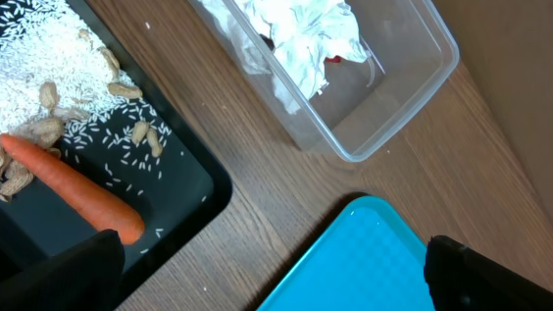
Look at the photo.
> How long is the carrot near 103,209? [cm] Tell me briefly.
I'd put the carrot near 103,209 at 13.8 cm.
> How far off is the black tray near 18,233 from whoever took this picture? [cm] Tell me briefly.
It's 26.4 cm away.
